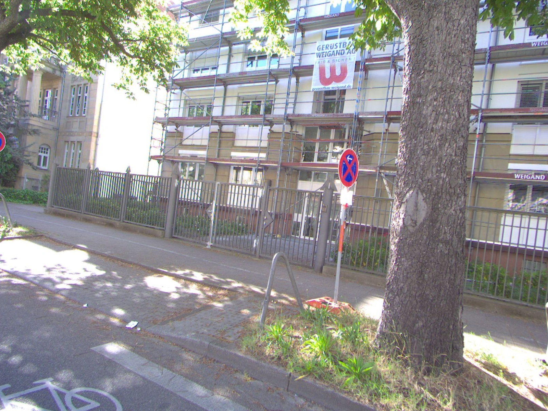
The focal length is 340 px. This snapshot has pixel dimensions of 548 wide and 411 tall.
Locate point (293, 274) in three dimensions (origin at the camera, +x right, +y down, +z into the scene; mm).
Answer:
(469, 1561, 7912)

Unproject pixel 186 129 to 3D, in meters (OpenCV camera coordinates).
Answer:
(-5.01, -4.16, 19.57)

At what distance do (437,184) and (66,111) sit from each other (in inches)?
1141

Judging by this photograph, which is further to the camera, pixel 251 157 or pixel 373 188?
pixel 251 157

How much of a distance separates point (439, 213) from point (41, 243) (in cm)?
920

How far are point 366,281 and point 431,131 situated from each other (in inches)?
202

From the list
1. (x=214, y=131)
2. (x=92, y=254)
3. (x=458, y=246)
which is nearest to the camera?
(x=458, y=246)

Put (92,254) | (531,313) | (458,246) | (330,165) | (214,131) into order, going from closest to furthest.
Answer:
1. (458,246)
2. (531,313)
3. (92,254)
4. (330,165)
5. (214,131)

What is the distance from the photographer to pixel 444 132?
3.16 m

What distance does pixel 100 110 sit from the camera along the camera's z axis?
24162 mm

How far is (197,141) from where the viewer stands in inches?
751

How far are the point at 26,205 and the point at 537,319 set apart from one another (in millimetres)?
22983

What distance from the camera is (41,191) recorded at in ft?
75.4

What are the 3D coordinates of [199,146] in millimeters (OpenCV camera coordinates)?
(-4084, -3101, 18681)

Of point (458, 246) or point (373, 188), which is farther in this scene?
point (373, 188)

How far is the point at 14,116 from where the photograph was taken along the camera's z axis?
74.1 ft

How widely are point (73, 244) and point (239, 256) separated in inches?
167

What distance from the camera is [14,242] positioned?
27.5 feet

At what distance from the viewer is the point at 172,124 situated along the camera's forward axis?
63.2 ft

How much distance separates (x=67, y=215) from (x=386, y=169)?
42.2ft

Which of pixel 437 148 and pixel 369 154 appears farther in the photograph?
pixel 369 154

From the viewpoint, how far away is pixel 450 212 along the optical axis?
3.13 m

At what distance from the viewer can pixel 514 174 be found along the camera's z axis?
10495 mm
